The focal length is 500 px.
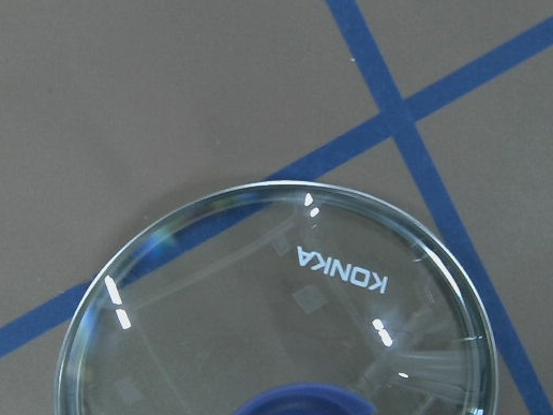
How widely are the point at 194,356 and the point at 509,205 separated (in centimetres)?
15.5

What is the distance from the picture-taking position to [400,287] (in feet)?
0.726

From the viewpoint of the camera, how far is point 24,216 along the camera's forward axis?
0.205m

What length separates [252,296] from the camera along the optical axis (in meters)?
0.218

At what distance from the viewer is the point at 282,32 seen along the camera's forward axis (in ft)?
0.674

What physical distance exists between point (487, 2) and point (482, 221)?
0.094 m

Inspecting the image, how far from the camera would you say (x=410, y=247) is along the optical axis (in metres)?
0.219

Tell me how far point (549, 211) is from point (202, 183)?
0.510 ft

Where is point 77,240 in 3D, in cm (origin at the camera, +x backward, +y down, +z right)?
(-20.8, 1.4, -8.3)

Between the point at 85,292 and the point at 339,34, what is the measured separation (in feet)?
0.499

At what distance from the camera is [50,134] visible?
202 mm

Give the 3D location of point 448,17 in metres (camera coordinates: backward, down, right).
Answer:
(-0.210, -0.081, 0.073)

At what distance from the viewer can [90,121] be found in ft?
0.666

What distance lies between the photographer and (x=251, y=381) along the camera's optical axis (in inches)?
8.68

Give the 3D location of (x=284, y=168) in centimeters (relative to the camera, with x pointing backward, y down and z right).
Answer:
(-21.2, -1.6, 0.3)

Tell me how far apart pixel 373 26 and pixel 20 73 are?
14.5 cm

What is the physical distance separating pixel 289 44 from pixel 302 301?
4.34 inches

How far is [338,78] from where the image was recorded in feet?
0.687
